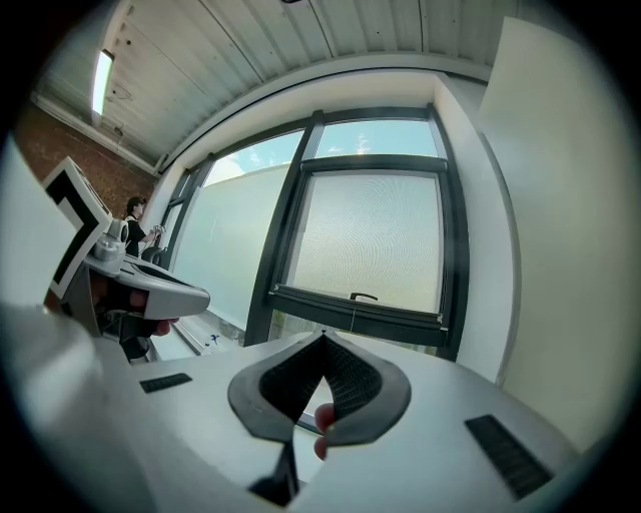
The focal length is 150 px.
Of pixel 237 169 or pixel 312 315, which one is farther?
pixel 237 169

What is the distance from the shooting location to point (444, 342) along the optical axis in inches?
18.42

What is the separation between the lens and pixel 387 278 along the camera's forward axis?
675 mm

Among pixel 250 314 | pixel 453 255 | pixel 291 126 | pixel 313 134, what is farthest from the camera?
pixel 291 126

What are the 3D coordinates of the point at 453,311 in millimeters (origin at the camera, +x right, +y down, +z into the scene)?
(511, 212, 467)

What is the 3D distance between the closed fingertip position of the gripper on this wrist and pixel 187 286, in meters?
0.117

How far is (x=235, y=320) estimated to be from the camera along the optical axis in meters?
0.900

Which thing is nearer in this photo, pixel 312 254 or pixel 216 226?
pixel 312 254

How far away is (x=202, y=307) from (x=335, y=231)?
0.740 meters

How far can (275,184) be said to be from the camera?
1.025 meters

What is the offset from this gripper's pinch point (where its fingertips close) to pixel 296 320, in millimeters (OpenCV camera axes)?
(-134, 288, 672)

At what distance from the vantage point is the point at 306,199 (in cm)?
91.7

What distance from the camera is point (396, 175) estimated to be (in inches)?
30.45

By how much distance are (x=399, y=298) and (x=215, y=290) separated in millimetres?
1254

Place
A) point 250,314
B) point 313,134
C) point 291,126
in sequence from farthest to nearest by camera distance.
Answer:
1. point 291,126
2. point 313,134
3. point 250,314

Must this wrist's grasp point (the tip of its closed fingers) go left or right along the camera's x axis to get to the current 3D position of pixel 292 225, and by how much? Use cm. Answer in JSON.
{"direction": "left", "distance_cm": 16.4}

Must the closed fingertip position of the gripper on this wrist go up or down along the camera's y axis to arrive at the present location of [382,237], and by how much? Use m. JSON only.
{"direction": "up", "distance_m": 0.150}

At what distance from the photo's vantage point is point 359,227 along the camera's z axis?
30.43 inches

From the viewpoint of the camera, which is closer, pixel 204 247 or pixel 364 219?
pixel 364 219

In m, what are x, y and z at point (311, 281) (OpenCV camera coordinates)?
(-0.058, 0.125, 0.787)

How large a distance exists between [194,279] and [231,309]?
656 millimetres

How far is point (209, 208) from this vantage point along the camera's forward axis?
1332 millimetres

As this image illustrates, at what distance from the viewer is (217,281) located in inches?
40.93

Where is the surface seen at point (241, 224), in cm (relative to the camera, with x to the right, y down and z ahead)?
(-61.7, -24.6, 105.8)

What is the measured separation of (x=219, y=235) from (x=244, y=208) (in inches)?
13.24

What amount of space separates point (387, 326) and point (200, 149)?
289.8 centimetres

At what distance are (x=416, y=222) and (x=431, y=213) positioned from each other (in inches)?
4.00
